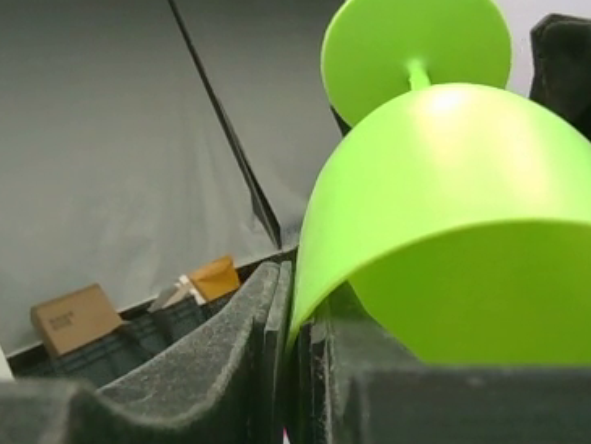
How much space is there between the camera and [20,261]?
2.41 metres

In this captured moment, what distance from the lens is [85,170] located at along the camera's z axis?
2.70 m

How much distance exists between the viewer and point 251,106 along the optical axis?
3466mm

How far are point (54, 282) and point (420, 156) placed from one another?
2.54m

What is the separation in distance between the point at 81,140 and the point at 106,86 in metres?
0.32

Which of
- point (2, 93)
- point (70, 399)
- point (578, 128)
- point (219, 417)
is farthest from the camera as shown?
point (2, 93)

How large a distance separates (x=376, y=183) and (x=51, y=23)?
10.014 feet

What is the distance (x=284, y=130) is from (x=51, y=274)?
1.56 metres

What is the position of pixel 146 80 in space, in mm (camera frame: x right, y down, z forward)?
(-711, -680, 3069)

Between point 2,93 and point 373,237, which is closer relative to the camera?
point 373,237

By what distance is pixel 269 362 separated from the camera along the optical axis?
0.10 meters

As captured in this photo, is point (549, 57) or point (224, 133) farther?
point (224, 133)

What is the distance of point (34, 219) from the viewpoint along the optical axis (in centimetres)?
249.3

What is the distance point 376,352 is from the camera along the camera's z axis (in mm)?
88

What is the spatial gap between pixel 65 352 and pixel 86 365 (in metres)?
0.09

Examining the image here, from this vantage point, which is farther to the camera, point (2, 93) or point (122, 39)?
point (122, 39)

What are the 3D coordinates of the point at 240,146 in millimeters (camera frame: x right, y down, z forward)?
(-282, -392, 3314)

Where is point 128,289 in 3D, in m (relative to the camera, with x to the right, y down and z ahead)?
(-0.680, 0.273, 2.660)

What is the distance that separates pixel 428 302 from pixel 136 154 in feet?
9.33

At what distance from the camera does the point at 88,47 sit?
9.556ft

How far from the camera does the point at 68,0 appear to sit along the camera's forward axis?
9.620 ft

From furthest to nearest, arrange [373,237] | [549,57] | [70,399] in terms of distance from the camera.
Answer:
[549,57] → [373,237] → [70,399]

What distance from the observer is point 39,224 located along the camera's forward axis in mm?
2503
